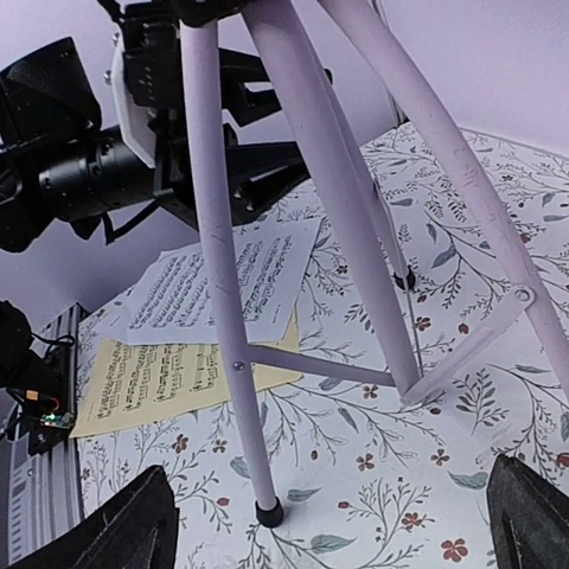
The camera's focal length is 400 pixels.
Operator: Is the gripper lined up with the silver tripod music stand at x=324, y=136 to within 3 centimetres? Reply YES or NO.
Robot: NO.
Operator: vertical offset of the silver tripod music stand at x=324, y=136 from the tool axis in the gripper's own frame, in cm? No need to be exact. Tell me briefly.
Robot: You'd move 7 centimetres up.
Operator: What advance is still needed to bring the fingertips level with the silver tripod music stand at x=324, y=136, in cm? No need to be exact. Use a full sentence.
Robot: The forward distance from the fingertips along the gripper's axis to the silver tripod music stand at x=324, y=136 is 10 centimetres.
